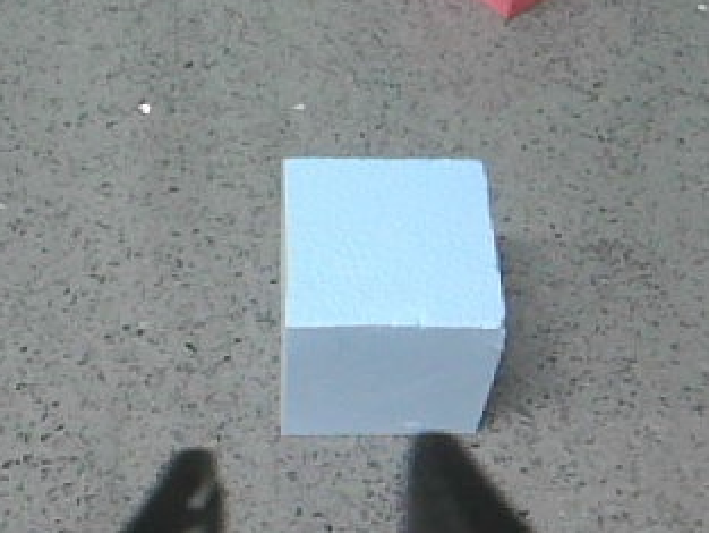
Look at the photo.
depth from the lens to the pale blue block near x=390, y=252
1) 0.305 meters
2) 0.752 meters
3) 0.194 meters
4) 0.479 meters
1
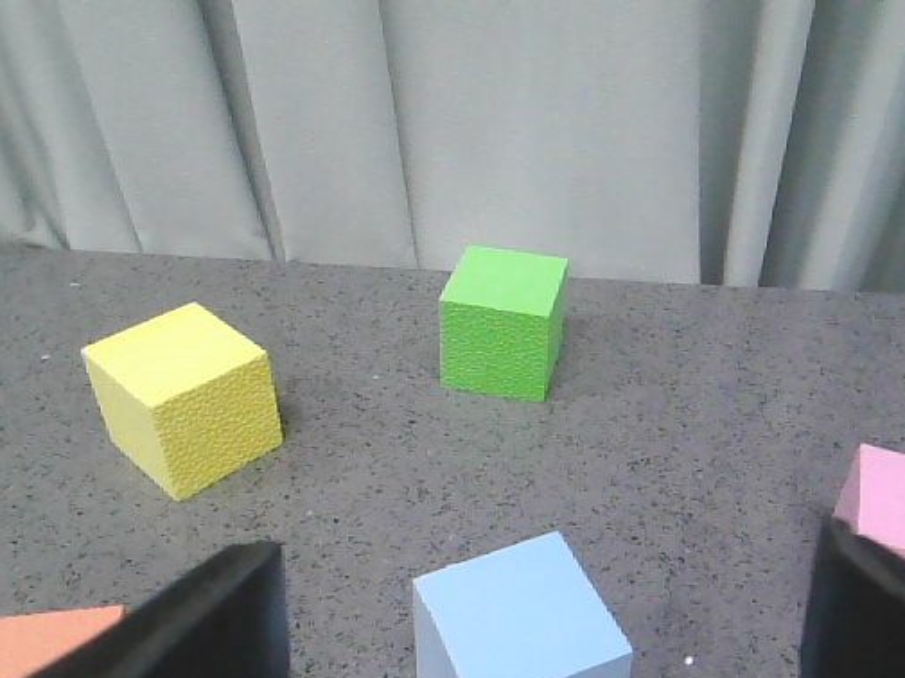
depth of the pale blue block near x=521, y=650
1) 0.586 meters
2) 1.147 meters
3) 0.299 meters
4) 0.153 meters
3
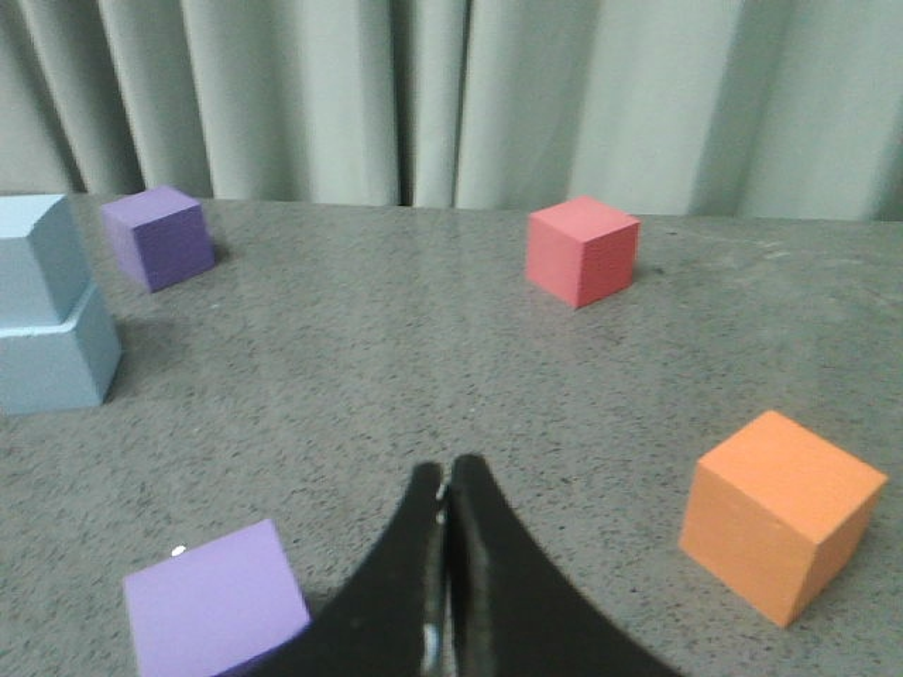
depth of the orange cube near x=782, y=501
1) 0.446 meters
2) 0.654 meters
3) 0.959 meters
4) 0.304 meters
4
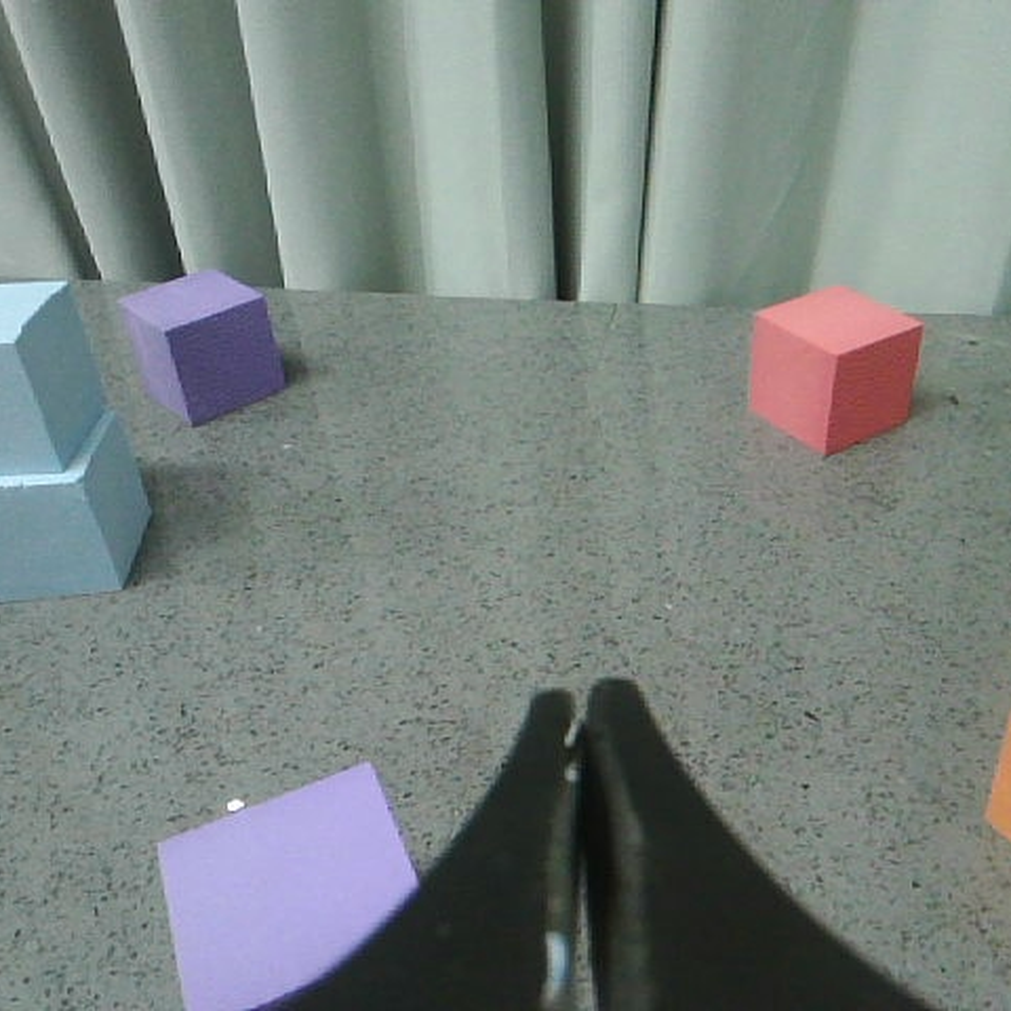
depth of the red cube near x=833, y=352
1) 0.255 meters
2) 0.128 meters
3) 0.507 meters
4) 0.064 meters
3
